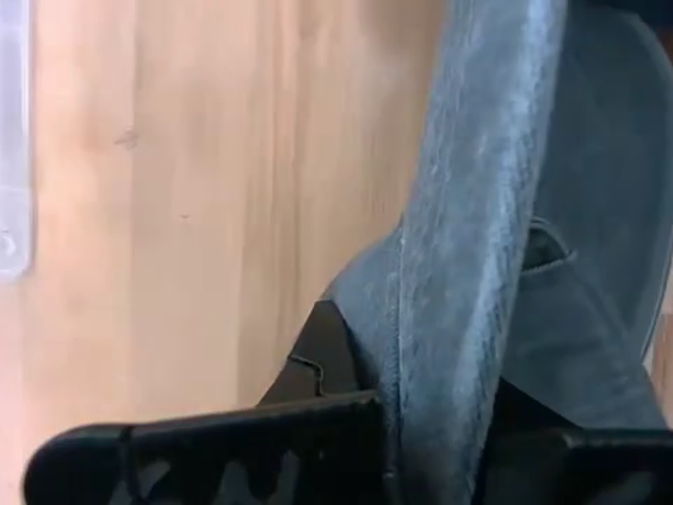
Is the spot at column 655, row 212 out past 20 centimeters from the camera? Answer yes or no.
no

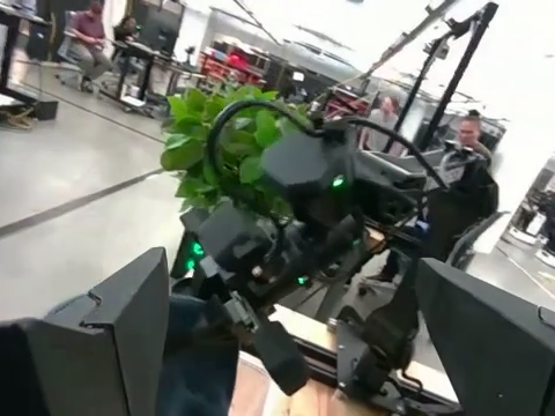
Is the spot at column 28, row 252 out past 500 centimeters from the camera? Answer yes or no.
no

